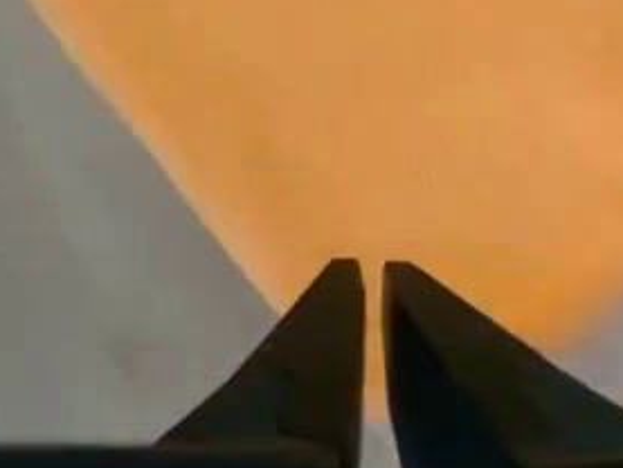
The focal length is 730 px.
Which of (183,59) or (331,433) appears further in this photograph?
(183,59)

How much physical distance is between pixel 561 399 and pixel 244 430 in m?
0.029

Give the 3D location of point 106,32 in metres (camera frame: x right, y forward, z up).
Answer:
(-0.053, 0.183, 0.052)

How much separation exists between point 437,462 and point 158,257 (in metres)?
0.127

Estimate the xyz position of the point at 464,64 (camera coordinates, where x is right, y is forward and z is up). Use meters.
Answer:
(0.038, 0.178, 0.042)

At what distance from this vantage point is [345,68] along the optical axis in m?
0.181

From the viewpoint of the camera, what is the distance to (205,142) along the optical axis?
186 mm

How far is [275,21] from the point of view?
7.08 inches

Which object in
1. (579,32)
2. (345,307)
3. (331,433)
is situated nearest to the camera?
(331,433)

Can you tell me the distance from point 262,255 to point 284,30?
0.190 feet

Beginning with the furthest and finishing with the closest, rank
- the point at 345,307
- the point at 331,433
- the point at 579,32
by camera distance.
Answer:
the point at 579,32, the point at 345,307, the point at 331,433

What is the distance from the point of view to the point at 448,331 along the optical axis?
0.081 m

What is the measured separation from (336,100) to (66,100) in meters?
0.070

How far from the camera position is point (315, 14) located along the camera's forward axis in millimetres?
179

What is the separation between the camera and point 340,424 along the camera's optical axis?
0.063 m

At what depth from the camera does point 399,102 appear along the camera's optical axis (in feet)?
0.594

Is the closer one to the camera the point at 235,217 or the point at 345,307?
the point at 345,307

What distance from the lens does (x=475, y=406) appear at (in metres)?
0.067

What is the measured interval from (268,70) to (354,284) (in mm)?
100

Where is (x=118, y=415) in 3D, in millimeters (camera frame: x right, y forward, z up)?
(-53, 201, -49)

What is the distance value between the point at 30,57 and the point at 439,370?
0.152 m

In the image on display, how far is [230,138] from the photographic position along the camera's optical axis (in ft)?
0.609
